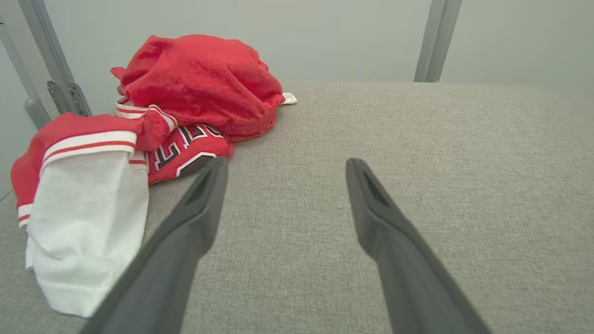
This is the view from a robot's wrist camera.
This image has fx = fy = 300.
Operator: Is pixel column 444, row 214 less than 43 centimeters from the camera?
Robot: Yes
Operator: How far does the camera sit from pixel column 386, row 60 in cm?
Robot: The depth is 73.6 centimeters.
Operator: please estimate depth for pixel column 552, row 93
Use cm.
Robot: Depth: 40.9 centimeters.
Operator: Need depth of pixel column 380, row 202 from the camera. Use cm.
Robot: That's 9.2 centimeters.
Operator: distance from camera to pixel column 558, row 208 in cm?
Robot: Its depth is about 23.4 centimeters.
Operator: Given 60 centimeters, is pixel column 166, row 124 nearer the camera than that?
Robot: Yes
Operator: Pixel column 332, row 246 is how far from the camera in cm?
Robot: Close to 20.8 centimeters.
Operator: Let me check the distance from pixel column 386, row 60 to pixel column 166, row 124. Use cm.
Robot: That's roughly 63.7 centimeters.
